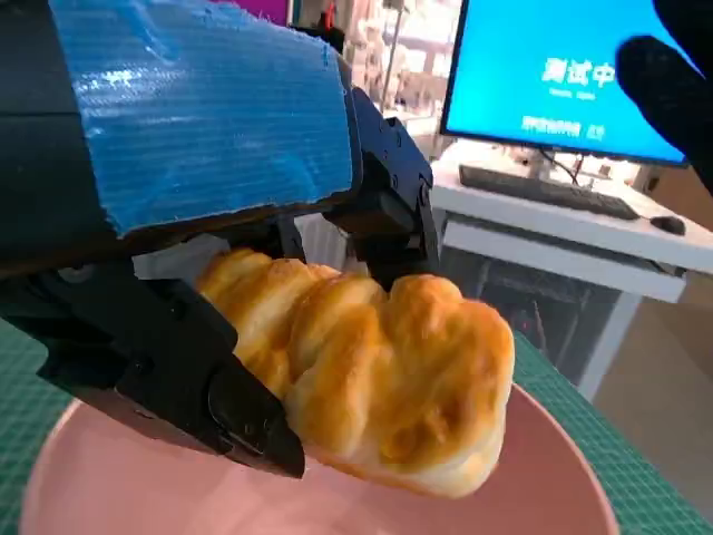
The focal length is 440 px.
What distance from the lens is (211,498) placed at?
0.205m

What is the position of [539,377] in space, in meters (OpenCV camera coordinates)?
(0.178, 0.103, 0.419)

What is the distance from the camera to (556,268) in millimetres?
1031

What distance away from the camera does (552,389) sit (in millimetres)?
405

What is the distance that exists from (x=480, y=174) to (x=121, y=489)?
1.106 meters

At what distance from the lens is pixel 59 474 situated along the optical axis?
0.133 m

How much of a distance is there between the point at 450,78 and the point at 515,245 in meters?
0.457

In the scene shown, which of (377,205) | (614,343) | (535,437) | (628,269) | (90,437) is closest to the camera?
(377,205)

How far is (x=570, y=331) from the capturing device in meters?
1.317

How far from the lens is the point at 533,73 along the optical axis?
3.472 ft

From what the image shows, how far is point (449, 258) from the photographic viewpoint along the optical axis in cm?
121.7

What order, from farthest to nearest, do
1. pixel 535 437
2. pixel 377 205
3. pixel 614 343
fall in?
pixel 614 343 → pixel 535 437 → pixel 377 205

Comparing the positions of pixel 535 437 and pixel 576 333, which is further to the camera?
pixel 576 333

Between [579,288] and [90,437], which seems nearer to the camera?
[90,437]

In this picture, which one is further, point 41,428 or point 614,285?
point 614,285

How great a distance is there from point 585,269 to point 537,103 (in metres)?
0.426

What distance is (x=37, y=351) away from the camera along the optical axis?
1.037ft

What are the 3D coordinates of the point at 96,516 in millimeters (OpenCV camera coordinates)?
(-87, 83, 145)

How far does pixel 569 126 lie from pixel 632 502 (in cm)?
100.6

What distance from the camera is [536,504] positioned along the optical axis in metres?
0.195

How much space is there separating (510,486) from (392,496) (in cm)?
6.4

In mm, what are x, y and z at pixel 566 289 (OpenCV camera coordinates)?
(615, 55, 1265)

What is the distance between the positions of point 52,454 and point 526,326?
1353 millimetres
